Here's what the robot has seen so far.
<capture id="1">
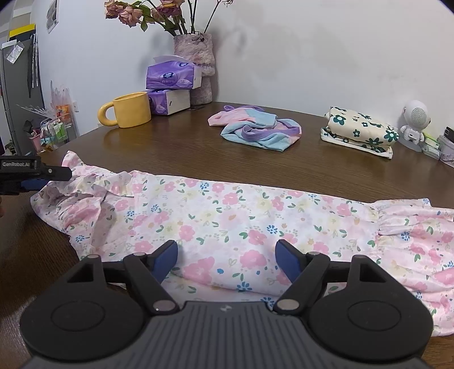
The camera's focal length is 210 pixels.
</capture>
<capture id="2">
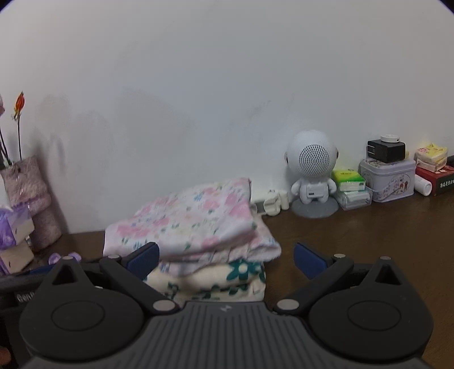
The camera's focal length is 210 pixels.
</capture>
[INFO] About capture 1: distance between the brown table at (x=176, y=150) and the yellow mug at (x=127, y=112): 23.5 cm
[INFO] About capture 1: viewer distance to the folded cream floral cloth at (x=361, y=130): 33.6 cm
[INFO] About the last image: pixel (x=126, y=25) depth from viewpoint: 29.2 cm
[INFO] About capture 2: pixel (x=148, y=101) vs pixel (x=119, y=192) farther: Pixel (x=119, y=192)
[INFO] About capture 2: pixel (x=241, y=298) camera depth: 19.4 cm
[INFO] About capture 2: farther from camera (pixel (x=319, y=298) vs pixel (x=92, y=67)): Pixel (x=92, y=67)
